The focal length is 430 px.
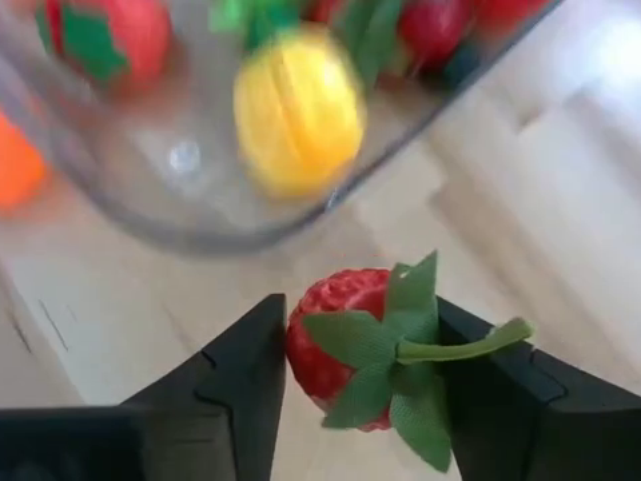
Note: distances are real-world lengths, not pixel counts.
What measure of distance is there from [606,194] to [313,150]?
0.14 meters

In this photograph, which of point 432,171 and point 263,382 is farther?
point 432,171

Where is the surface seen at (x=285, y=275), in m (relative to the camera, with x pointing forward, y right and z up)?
(0.179, -0.015, -0.015)

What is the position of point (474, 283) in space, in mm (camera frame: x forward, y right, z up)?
(181, 65, -18)

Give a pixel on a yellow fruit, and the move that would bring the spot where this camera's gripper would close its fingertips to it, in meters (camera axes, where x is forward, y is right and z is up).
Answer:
[297,110], offset (0.032, -0.019, 0.061)

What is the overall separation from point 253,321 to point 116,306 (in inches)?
4.36

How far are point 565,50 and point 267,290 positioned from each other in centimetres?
17.8

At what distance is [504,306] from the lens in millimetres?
180

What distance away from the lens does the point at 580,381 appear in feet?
0.21

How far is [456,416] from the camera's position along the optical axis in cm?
8.5

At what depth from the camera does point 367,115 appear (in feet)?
0.63

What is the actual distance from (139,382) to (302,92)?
0.411 feet

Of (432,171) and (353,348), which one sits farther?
(432,171)

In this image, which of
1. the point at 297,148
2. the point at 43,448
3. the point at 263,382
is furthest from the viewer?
the point at 297,148

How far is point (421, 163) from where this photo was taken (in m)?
0.19

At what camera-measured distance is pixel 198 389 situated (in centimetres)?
6.1

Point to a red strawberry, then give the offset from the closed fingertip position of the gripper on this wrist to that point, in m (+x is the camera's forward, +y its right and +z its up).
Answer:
(338, 350), offset (-0.023, -0.008, -0.003)

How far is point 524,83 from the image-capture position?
199 millimetres

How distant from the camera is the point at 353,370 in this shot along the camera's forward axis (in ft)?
0.28
